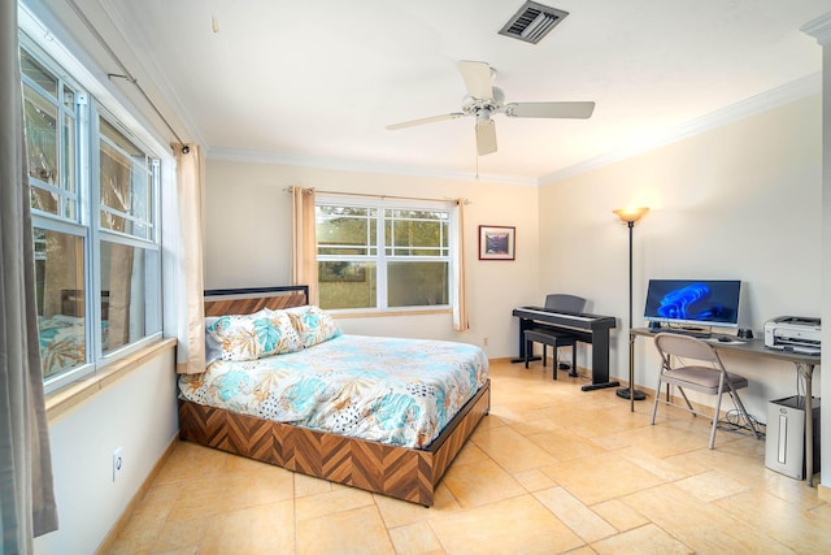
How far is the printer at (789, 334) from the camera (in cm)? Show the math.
Edge pixels: (763, 332), (821, 336)
True span ≈ 36.5 cm
Span in pixels = √((821 − 763)² + (336 − 332)²) = 58 px
Focal length ≈ 380 px
Distance from the camera = focal length × true span / span in pixels = 380 × 36.5 / 58 = 239.1 cm
